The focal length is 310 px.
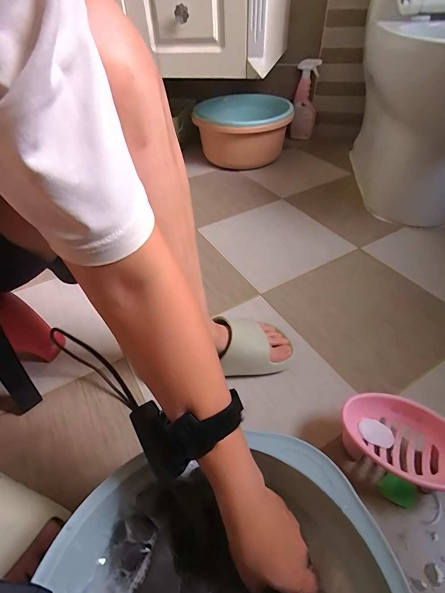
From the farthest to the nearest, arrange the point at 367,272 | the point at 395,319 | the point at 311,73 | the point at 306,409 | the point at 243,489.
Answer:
the point at 311,73, the point at 367,272, the point at 395,319, the point at 306,409, the point at 243,489

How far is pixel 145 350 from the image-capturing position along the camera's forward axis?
23.6cm

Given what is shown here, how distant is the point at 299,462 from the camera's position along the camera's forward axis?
32.1cm

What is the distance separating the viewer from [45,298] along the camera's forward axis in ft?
2.235

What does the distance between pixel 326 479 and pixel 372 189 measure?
4.150 feet

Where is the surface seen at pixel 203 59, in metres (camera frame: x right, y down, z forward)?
(-0.048, -0.587, 0.773)

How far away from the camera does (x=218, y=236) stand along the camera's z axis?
789mm

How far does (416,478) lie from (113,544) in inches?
13.32

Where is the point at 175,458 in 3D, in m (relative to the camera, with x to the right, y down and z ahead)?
(-0.041, 0.141, 0.272)

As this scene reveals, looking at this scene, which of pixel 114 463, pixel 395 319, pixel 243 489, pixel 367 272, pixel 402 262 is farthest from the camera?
pixel 402 262

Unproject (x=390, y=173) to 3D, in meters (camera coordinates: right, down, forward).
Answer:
(0.586, -0.429, 1.087)

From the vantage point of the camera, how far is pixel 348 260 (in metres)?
0.727

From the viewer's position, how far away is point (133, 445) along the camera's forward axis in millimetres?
450

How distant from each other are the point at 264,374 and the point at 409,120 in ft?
2.250

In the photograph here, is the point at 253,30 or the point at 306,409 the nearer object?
the point at 306,409

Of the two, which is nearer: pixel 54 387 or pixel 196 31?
pixel 54 387

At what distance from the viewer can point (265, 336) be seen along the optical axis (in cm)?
53.0

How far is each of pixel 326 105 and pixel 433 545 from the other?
1318 millimetres

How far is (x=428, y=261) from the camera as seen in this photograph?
0.796 m

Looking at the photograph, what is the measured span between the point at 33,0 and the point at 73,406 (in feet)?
1.628

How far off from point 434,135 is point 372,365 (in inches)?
23.38

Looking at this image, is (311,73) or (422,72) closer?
(422,72)

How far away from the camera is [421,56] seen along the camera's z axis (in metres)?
0.590
